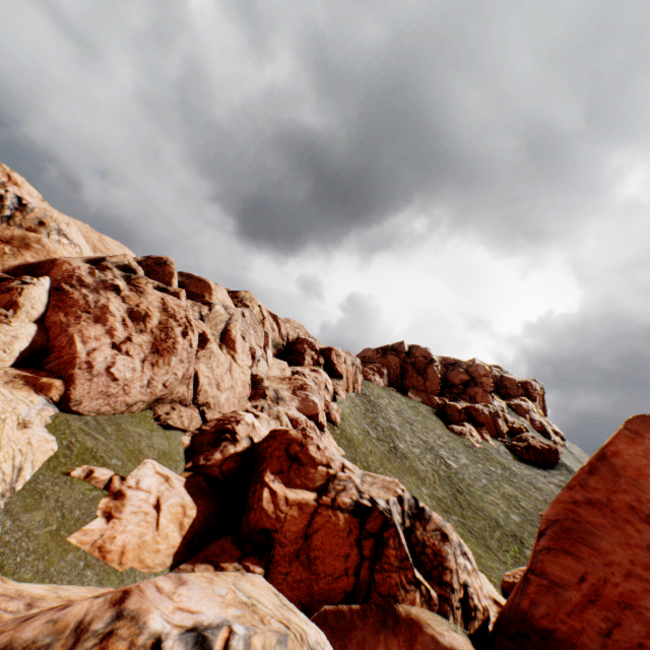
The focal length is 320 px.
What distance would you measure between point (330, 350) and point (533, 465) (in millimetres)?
36425

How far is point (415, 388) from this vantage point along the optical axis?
207 feet

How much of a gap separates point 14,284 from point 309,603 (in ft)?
55.4

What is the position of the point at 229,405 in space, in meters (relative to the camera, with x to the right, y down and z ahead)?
(-6.02, 5.07, 20.39)

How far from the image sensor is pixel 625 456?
13.9 meters

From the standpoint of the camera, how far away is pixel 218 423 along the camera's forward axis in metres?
17.0

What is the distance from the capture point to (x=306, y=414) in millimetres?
27875

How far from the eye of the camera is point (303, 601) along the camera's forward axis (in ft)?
35.3

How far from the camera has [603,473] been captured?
45.3ft

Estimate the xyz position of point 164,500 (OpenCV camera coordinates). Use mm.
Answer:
(-5650, 6149, 11406)

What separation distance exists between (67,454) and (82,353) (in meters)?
3.96

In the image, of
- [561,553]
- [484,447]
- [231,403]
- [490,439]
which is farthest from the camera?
[490,439]

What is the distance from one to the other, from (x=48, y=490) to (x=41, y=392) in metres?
3.84

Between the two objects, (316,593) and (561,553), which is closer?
(316,593)

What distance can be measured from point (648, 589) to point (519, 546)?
2108 centimetres

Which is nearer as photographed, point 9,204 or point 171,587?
point 171,587

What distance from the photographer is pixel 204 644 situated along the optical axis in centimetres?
481

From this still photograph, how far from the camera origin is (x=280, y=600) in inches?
291

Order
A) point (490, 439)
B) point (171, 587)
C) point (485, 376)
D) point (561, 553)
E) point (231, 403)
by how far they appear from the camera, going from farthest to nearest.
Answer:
point (485, 376), point (490, 439), point (231, 403), point (561, 553), point (171, 587)

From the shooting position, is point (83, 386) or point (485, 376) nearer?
point (83, 386)

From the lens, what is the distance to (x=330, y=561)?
11.5m

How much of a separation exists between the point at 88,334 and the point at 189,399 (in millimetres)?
5726

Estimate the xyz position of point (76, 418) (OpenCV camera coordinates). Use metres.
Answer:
(-9.19, 3.48, 12.02)
